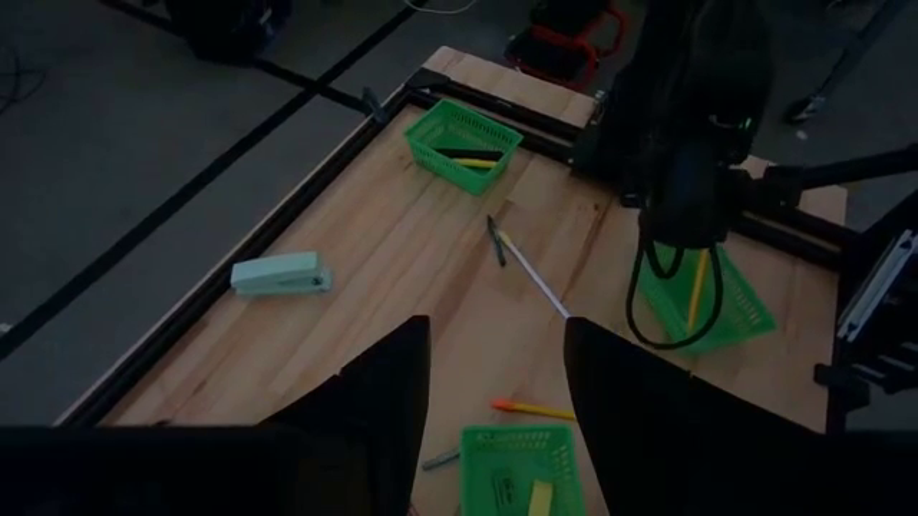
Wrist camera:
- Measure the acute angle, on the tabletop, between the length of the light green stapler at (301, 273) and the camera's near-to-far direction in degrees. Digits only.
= 82
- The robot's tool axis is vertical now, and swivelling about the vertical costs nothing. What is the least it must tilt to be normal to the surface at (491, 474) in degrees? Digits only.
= 1
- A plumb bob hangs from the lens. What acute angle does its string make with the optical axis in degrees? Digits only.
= 34
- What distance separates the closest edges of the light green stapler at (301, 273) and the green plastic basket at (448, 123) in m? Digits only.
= 0.22
